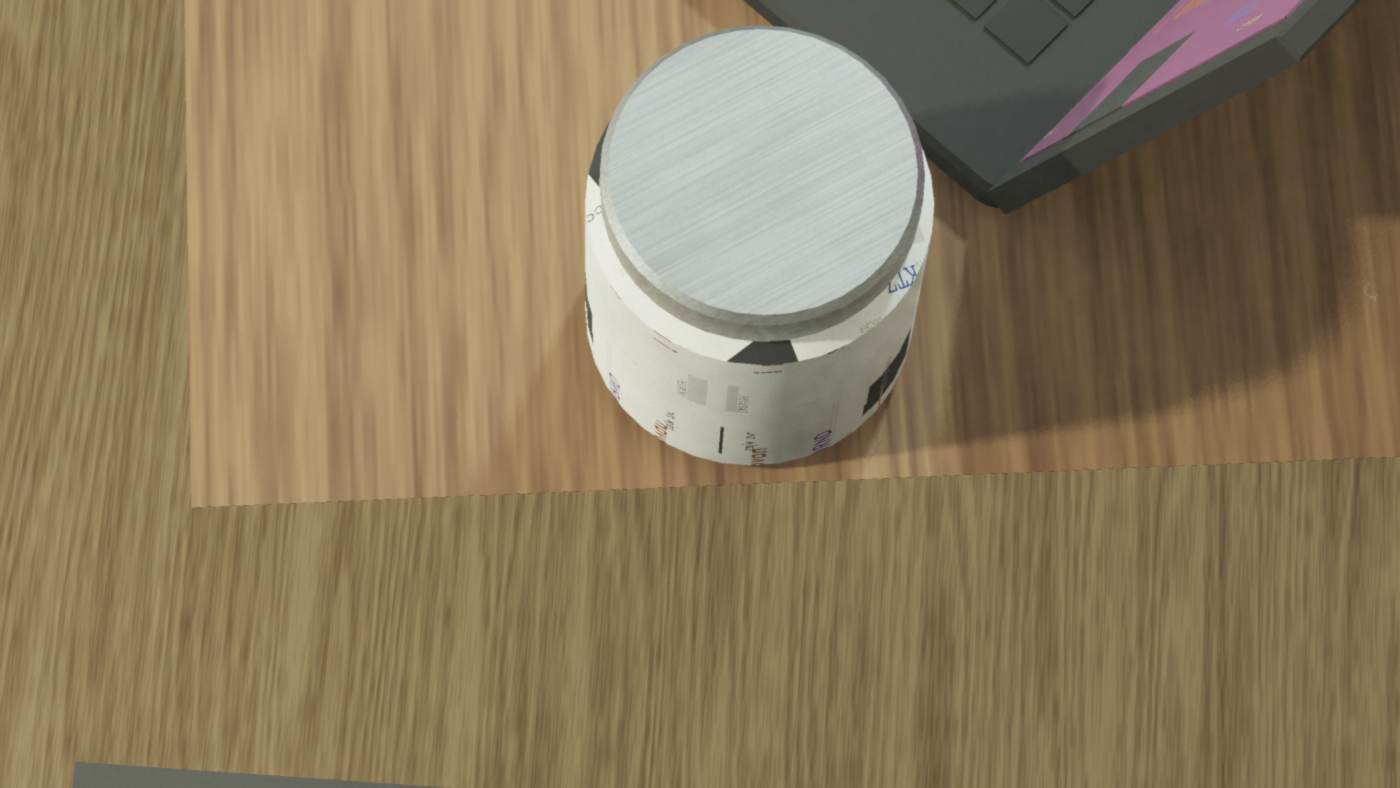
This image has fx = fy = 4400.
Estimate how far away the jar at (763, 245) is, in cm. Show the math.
Real size ~ 8.4 cm
Endpoints: (586, 245), (928, 245)
Apparent size = 928 - 586 = 342 px
Depth = focal length * real size / apparent size = 4400 * 8.4 / 342 = 108.1 cm
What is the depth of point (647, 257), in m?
1.06
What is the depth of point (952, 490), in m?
2.08
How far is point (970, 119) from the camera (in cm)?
117.5
